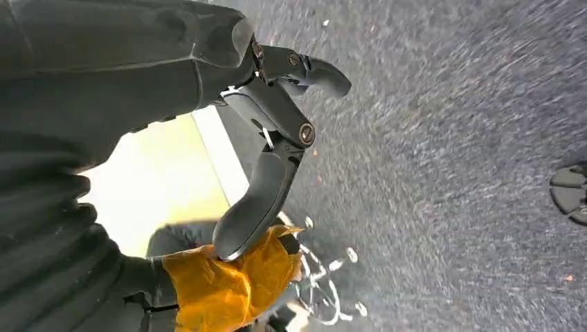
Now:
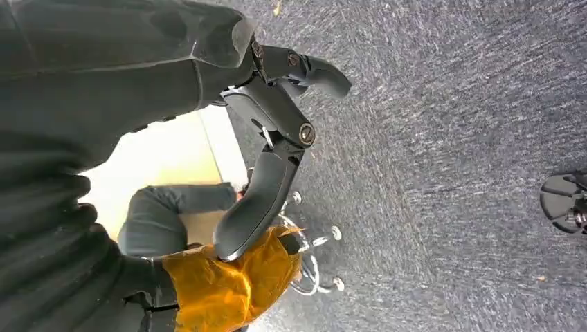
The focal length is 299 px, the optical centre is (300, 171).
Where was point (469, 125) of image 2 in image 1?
[468, 130]
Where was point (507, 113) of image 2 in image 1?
[503, 114]
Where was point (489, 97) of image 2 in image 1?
[482, 100]
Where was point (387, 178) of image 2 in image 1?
[395, 192]
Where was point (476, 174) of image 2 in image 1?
[483, 177]
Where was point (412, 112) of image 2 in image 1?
[410, 124]
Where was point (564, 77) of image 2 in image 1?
[551, 72]
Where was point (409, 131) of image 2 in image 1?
[410, 143]
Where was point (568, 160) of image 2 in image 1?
[571, 152]
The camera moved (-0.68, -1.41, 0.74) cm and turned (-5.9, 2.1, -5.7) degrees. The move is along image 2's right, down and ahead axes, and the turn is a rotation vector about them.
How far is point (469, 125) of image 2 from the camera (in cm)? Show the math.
Match in image 1: (468, 130)
Lens distortion: small
Corrected for the turn = (468, 130) rotated by (5.9, -2.1, 5.7) degrees = (461, 116)
Disparity in y = 116 - 125 = -9 px, too small to triangulate
Estimated depth ~ 40.6 cm
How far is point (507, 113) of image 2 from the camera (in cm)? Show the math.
Match in image 1: (503, 114)
Lens distortion: small
Corrected for the turn = (503, 114) rotated by (5.9, -2.1, 5.7) degrees = (498, 103)
Disparity in y = 103 - 113 = -10 px
Pixels from centre = 103 - 171 = -68 px
Depth = (focal length * move down - pixels from centre * move ahead) / disparity = (299 * (-1.41) - (-68) * 0.74) / (-10) = (-421.59 - (-50.32)) / (-10) = -371.27 / (-10) = 37.1 cm
